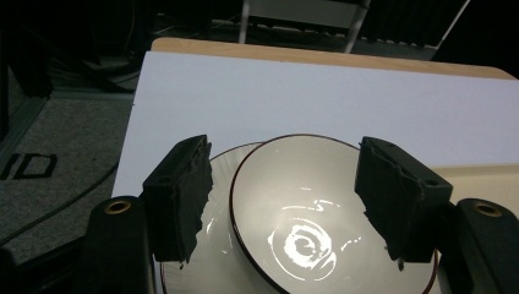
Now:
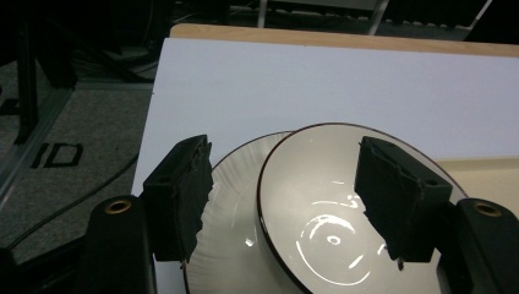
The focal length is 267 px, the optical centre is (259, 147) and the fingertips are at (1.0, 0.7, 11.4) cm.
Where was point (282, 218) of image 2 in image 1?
[254, 222]
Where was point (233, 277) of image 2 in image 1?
[208, 278]
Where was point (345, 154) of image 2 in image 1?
[313, 162]
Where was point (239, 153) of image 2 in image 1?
[216, 163]
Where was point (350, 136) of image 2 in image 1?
[318, 146]
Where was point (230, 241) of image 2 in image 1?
[206, 245]
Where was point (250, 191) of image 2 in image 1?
[225, 198]
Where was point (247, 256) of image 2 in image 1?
[222, 259]
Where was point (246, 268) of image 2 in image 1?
[221, 271]
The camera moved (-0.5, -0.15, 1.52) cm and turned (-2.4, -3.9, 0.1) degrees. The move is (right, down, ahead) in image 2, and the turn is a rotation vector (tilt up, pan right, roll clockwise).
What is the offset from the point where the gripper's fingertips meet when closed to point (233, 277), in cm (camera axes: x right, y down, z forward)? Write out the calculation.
In image 1: (208, 278)
Lens distortion: small
With the camera's turn undone = (208, 278) rotated by (2.4, 3.9, -0.1) degrees = (228, 263)
Disparity in y = 263 - 277 = -14 px
Pixels from centre = 263 - 147 = 116 px
Depth = (focal length * move down - pixels from centre * move ahead) / disparity = (267 * (-0.15) - 116 * 1.52) / (-14) = (-40.05 - 176.32) / (-14) = -216.37 / (-14) = 15.5 cm
Right of the camera = (x - centre x) * depth / focal length = (233 - 259) * 15.5 / 267 = -1.5 cm
Down from the camera = (y - centre y) * depth / focal length = (277 - 147) * 15.5 / 267 = 7.5 cm
Offset = (right, down, depth) - fingertips = (-1.5, 7.5, 15.5) - (1.0, 0.7, 11.4) = (-2.5, 6.8, 4.1) cm
Is that point where the fingertips would close? no
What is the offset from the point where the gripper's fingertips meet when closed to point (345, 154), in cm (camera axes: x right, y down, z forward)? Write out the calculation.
In image 1: (313, 162)
Lens distortion: small
With the camera's turn undone = (313, 162) rotated by (2.4, 3.9, -0.1) degrees = (332, 151)
Disparity in x = 332 - 345 = -13 px
Pixels from centre = 332 - 259 = 73 px
Depth = (focal length * move right - pixels from centre * move ahead) / disparity = (267 * (-0.5) - 73 * 1.52) / (-13) = (-133.5 - 110.96) / (-13) = -244.46 / (-13) = 18.8 cm
Right of the camera = (x - centre x) * depth / focal length = (345 - 259) * 18.8 / 267 = 6.1 cm
Down from the camera = (y - centre y) * depth / focal length = (154 - 147) * 18.8 / 267 = 0.5 cm
Offset = (right, down, depth) - fingertips = (6.1, 0.5, 18.8) - (1.0, 0.7, 11.4) = (5.1, -0.2, 7.4) cm
Is that point where the fingertips would close? no
